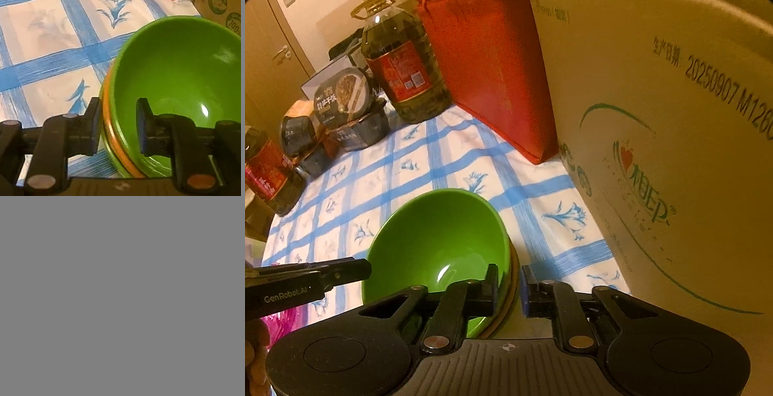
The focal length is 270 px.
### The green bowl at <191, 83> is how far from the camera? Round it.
approximately 24 cm

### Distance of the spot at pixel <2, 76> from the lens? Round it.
approximately 28 cm

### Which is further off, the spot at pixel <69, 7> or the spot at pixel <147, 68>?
the spot at pixel <69, 7>

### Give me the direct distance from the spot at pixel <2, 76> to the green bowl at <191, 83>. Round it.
approximately 20 cm

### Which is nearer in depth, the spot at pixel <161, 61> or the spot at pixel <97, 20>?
the spot at pixel <161, 61>

